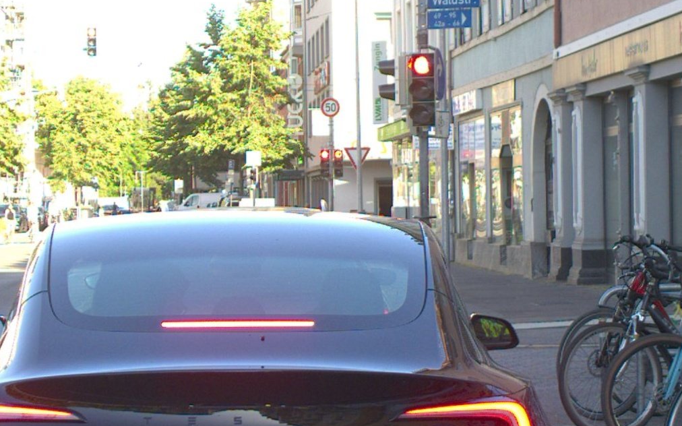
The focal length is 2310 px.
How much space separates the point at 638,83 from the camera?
114ft

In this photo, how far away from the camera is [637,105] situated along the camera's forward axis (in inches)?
1389

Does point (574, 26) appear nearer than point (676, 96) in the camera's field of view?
No

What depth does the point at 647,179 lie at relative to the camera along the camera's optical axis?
35.3 metres

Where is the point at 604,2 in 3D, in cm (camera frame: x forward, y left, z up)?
(3750, -424, 337)

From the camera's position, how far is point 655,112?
32867mm

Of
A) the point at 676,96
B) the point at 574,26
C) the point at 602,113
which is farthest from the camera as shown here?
the point at 574,26

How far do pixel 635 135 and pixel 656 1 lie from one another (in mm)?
4438

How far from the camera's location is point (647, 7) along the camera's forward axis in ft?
111

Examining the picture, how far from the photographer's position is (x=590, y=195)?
3926 centimetres

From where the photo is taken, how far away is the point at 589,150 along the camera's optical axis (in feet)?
129

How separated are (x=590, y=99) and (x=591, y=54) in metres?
1.04

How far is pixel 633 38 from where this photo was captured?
114 feet

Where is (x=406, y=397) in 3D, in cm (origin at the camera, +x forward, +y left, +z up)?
(573, -16, -45)

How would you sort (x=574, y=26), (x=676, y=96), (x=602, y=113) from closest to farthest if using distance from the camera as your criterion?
1. (x=676, y=96)
2. (x=602, y=113)
3. (x=574, y=26)

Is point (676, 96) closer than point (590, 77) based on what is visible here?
Yes

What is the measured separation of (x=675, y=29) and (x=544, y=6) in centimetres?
1187

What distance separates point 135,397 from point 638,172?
30.0 m

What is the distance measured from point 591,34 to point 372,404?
33.6 m

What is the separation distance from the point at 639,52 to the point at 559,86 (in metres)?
8.27

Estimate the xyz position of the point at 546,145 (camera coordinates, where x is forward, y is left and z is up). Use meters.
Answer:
(43.92, -3.88, 1.27)

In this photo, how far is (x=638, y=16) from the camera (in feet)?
114
